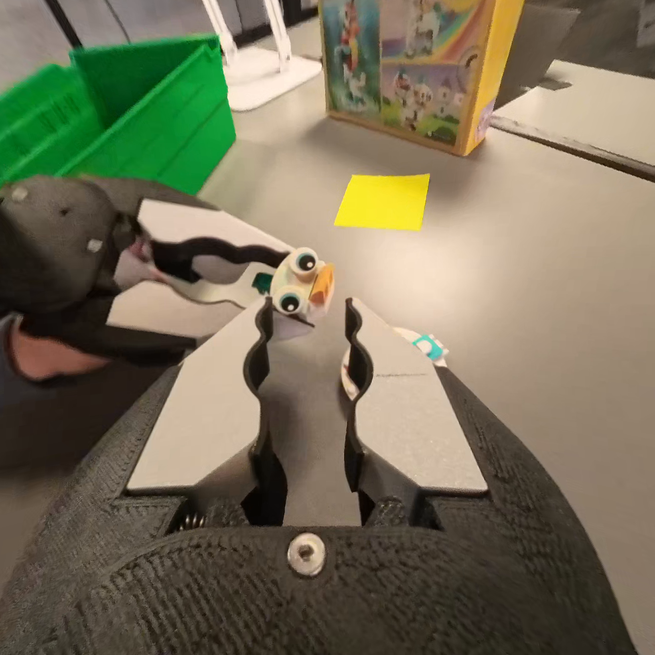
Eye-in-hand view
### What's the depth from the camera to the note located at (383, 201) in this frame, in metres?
0.314 metres

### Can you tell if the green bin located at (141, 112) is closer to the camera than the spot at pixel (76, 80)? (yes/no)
Yes

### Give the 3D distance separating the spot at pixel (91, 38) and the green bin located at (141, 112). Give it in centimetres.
270.7 centimetres

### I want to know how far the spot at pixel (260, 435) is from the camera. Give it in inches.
2.9 inches

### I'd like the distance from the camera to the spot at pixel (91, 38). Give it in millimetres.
1964 millimetres

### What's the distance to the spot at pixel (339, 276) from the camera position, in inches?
10.5 inches

